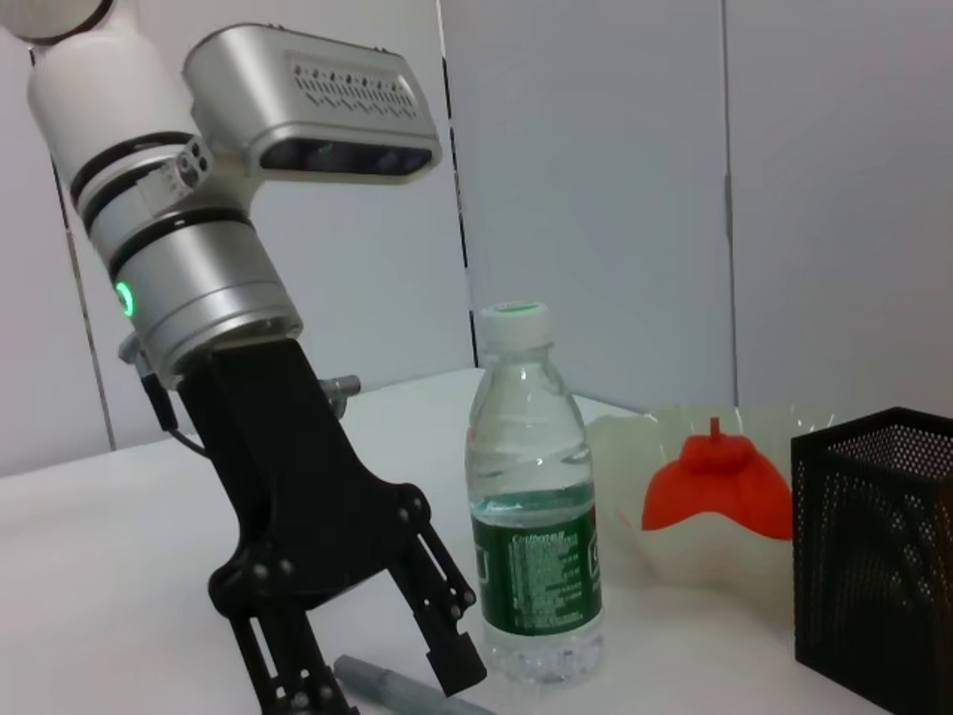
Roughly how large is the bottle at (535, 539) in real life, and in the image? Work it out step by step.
Physical span ~ 18.3 cm
Edge pixels: (511, 304), (551, 683)
Apparent span = sqrt((551 - 511)**2 + (683 - 304)**2) = 381 px
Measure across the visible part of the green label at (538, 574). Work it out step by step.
Physical span ~ 5.8 cm
Edge pixels: (479, 579), (599, 569)
Apparent span = sqrt((599 - 479)**2 + (579 - 569)**2) = 120 px
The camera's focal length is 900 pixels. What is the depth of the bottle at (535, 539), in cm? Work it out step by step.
Distance = focal length * physical span / apparent span = 900 * 18.3 / 381 = 43.2 cm
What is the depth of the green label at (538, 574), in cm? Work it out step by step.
Distance = focal length * physical span / apparent span = 900 * 5.8 / 120 = 43.5 cm
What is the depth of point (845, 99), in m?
0.592
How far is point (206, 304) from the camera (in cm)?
32.5
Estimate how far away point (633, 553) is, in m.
0.544
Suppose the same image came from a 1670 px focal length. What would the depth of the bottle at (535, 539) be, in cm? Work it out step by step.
Distance = focal length * physical span / apparent span = 1670 * 18.3 / 381 = 80.2 cm
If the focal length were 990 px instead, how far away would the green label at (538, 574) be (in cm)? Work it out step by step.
Distance = focal length * physical span / apparent span = 990 * 5.8 / 120 = 47.9 cm
